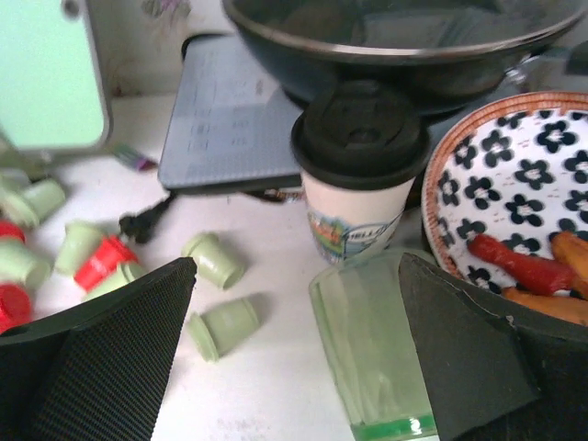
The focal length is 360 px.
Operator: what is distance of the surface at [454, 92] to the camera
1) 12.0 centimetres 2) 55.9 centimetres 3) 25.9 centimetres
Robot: 3) 25.9 centimetres
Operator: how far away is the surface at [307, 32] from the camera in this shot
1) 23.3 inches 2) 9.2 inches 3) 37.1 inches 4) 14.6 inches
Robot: 4) 14.6 inches
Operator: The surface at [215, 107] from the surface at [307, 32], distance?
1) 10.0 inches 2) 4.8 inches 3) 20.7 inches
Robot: 2) 4.8 inches
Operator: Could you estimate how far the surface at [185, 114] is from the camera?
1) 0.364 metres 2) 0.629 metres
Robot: 1) 0.364 metres
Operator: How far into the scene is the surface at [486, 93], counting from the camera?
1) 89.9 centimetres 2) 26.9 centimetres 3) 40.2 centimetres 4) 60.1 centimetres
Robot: 2) 26.9 centimetres
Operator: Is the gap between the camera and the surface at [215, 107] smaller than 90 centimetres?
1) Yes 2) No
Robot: 1) Yes
